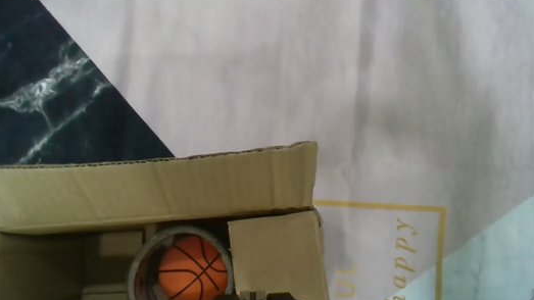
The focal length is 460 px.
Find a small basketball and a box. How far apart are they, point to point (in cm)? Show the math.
Small basketball: at (193, 278), depth ≈ 35.3 cm
Box: at (30, 279), depth ≈ 31.4 cm
Gap across the image ≈ 10.5 cm
Depth gap = 35.3 - 31.4 = 3.9 cm
Total distance = √(gap across the image² + depth gap²) = √(10.5² + 3.9²) = 11.2 cm
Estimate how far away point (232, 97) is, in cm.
43.6
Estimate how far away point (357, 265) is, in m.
0.42
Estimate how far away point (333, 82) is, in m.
0.43
